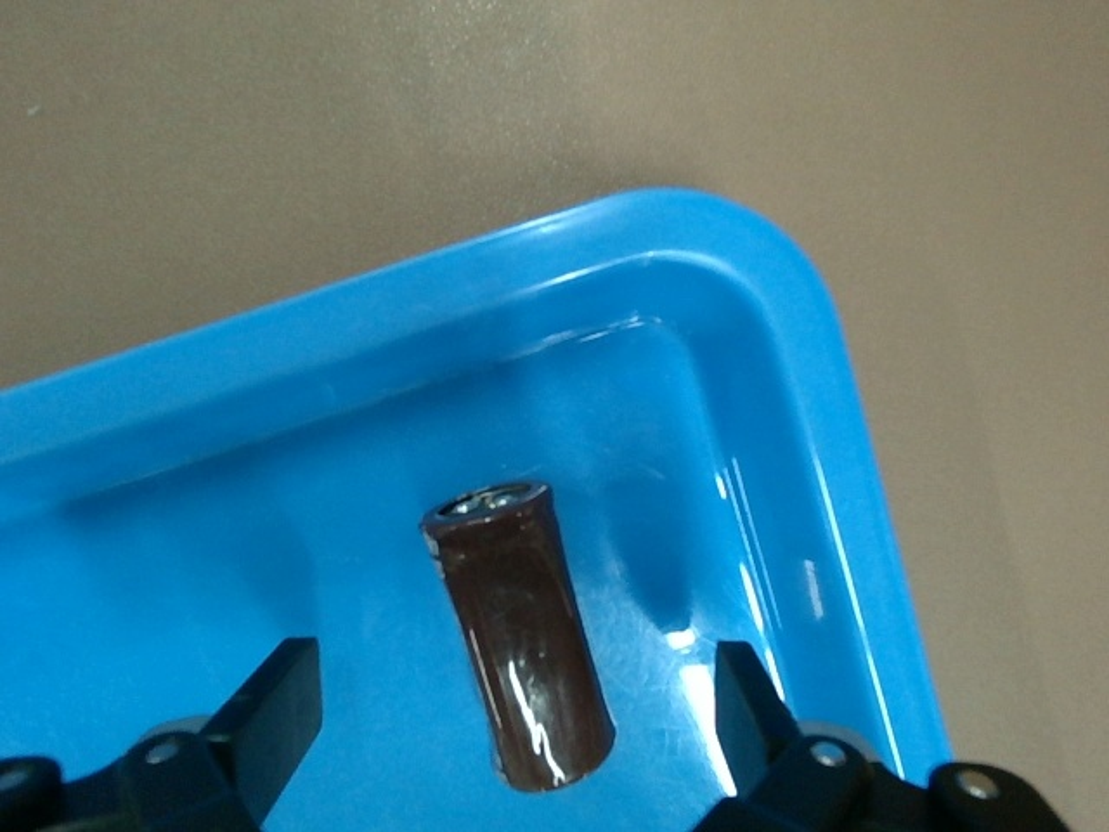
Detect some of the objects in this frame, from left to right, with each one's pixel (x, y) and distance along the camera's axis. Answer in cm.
1. blue plastic tray: [174, 510]; 15.8 cm
2. brown cylindrical capacitor: [498, 550]; 13.6 cm

